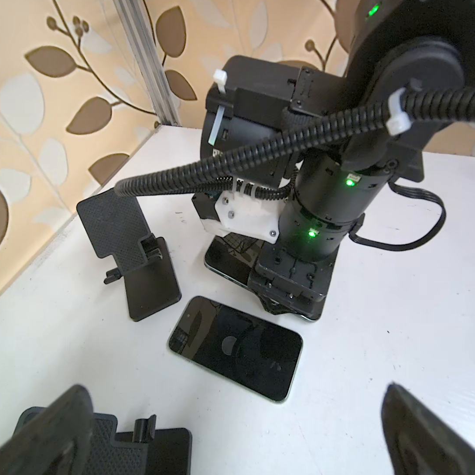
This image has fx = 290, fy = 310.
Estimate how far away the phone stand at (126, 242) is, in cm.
34.1
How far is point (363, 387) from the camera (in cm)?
28.7
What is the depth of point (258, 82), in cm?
17.2
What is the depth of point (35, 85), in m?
0.47
